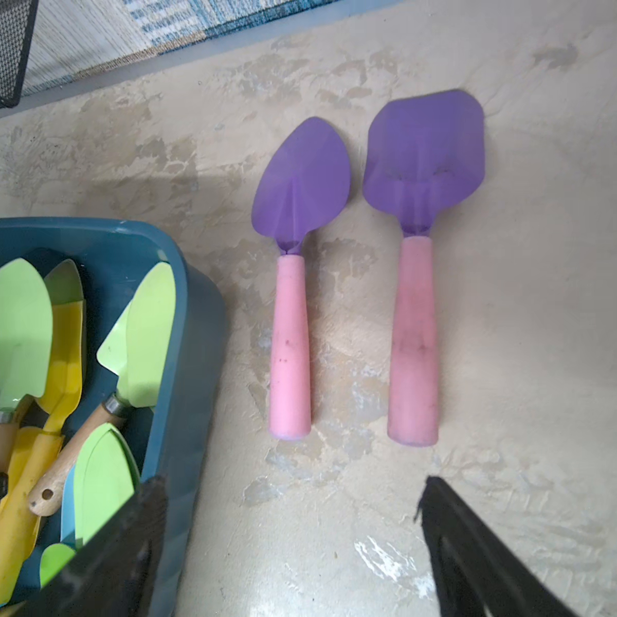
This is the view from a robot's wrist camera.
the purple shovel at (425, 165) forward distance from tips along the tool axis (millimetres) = 144
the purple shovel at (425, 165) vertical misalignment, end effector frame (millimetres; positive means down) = -67
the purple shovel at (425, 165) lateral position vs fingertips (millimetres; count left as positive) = -71
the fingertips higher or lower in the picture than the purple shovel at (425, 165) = lower
